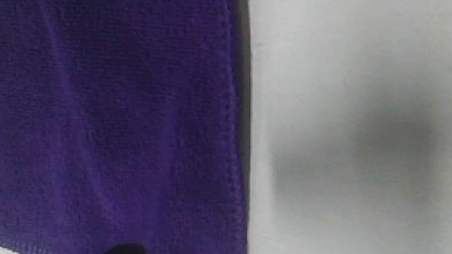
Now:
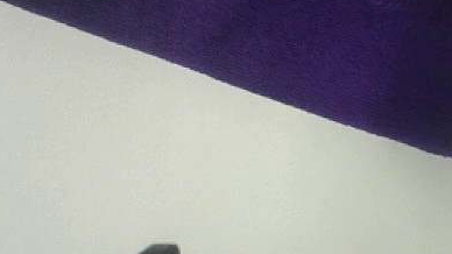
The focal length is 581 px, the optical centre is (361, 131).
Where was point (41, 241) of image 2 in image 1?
out of view
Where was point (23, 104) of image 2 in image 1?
out of view
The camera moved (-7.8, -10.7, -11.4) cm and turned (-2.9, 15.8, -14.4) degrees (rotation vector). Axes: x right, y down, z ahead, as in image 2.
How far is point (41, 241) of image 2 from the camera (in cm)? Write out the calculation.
Same point in image 1: out of view, so can't triangulate
Depth by eye: about 26.5 cm
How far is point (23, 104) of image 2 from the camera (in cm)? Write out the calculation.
Same point in image 1: out of view, so can't triangulate
Depth by eye: about 24.5 cm
